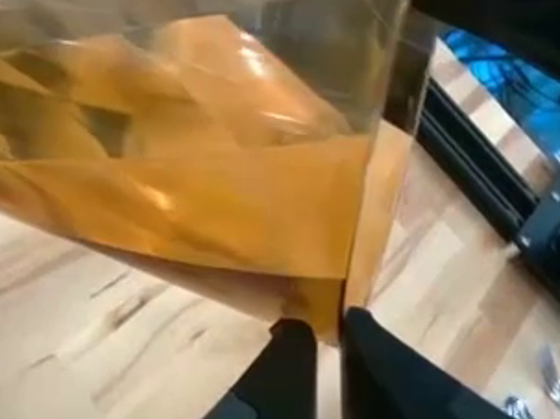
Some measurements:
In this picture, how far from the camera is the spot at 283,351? Approx. 87 millimeters
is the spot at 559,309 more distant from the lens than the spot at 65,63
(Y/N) Y
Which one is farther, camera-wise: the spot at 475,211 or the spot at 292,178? The spot at 475,211
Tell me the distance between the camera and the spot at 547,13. Approx. 114 millimeters
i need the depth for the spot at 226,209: Approx. 103 millimeters
